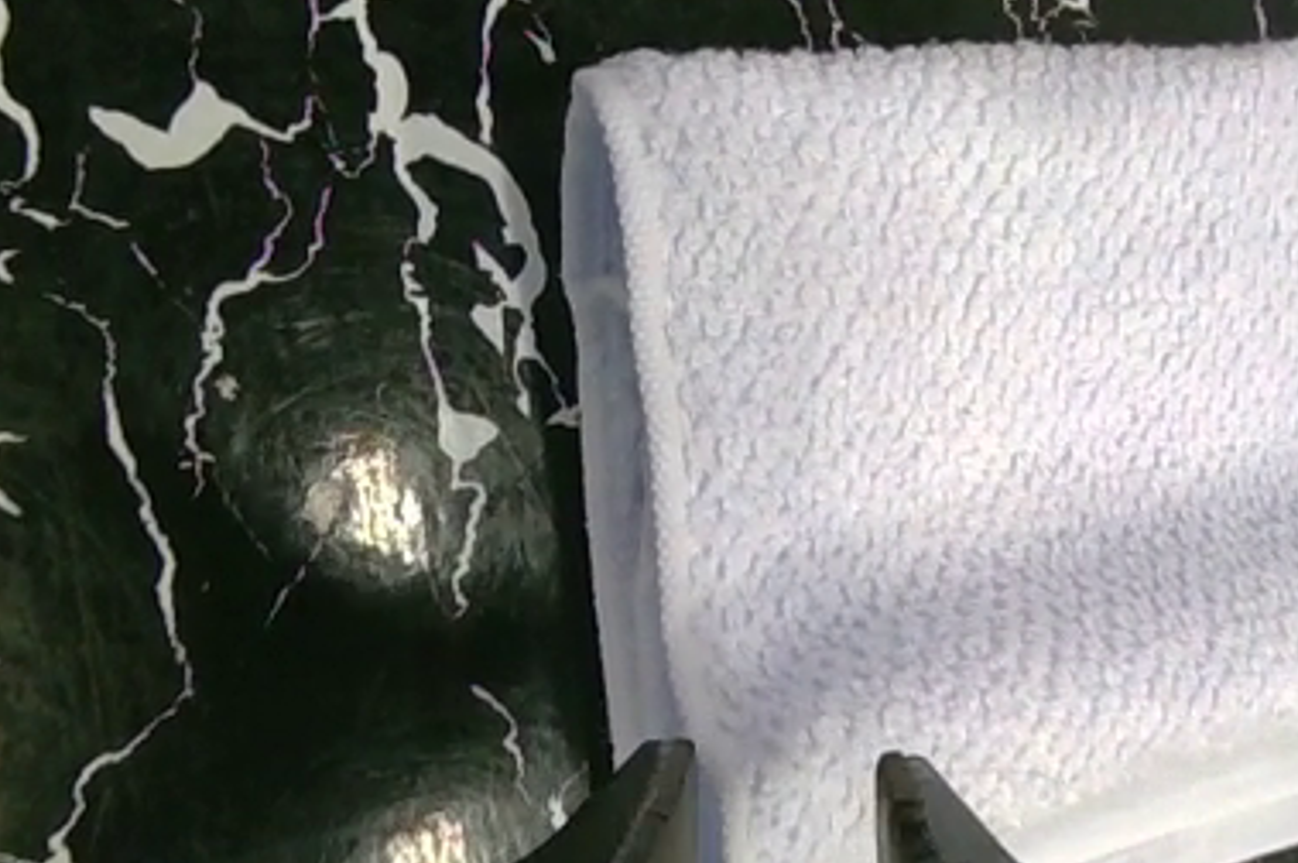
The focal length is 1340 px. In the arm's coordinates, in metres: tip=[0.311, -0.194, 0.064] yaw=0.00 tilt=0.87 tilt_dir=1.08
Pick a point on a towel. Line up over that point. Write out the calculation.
Towel: at (1196, 450)
Where the gripper would land: (646, 725)
Offset right in the picture ≈ 0.087 m
Offset up in the picture ≈ 0.038 m
Picture right, in the arm's axes = (cos(yaw), sin(yaw)) = (cos(0.00), sin(0.00)) = (1.000, 0.000)
Picture up, in the arm's axes = (-sin(yaw), cos(yaw)) = (0.000, 1.000)
Move = offset right * picture right + offset up * picture up = 0.087 * (1.000, 0.000) + 0.038 * (0.000, 1.000) = (0.087, 0.038) m
New position = tip + move = (0.311, -0.194) + (0.087, 0.038) = (0.398, -0.156) m
Distance to move = sqrt(0.087^2 + 0.038^2) = 0.095 m
Already lined up (within 0.02 m)? 0.095 >= 0.02, so no
